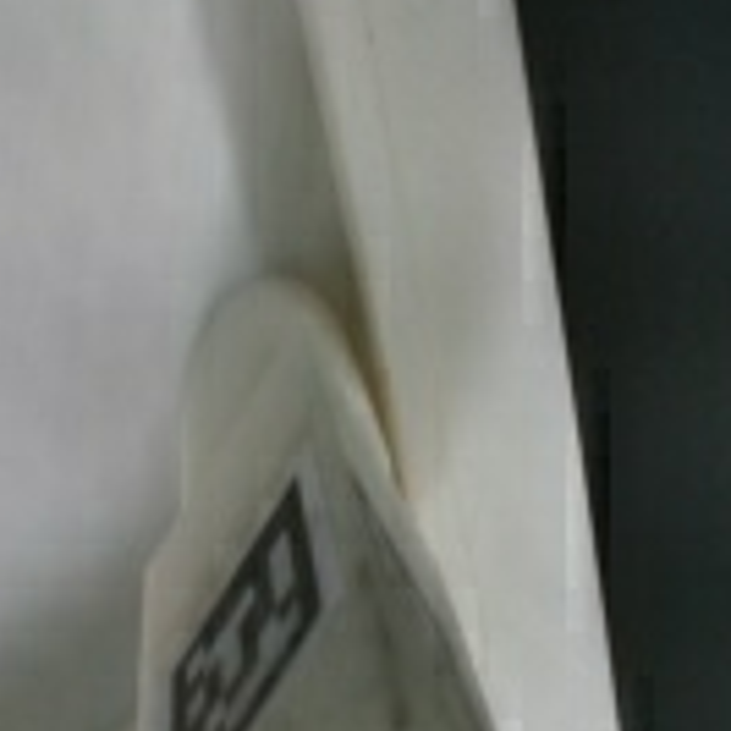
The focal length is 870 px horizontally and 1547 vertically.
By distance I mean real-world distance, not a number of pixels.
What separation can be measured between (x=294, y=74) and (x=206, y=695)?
0.072m

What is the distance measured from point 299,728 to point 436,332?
61mm

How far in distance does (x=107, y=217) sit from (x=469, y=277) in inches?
2.39

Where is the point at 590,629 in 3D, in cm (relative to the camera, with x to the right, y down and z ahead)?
(3.8, 2.5, 14.6)

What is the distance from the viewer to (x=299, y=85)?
5.80 inches

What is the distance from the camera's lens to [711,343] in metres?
0.175

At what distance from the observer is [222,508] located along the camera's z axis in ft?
0.378

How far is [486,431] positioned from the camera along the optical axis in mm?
136

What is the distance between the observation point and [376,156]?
4.90 inches

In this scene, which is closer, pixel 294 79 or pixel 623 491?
pixel 294 79

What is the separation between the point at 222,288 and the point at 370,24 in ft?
0.143

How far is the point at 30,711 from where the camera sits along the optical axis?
158mm

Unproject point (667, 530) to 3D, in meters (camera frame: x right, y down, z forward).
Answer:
(0.063, 0.019, 0.180)

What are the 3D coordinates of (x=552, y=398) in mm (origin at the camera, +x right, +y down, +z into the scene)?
(29, 3, 137)

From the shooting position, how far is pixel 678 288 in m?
0.171

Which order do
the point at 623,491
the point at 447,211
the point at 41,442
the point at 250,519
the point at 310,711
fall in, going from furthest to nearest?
the point at 623,491 → the point at 41,442 → the point at 447,211 → the point at 250,519 → the point at 310,711

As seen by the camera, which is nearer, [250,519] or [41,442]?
[250,519]

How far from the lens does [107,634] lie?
15.8 cm

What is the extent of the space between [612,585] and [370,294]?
7.9 centimetres

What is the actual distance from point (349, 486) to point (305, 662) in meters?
0.015

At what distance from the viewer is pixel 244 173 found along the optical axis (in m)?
0.148

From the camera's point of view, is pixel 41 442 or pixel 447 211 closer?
pixel 447 211

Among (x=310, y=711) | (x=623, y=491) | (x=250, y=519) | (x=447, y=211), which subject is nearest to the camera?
(x=310, y=711)
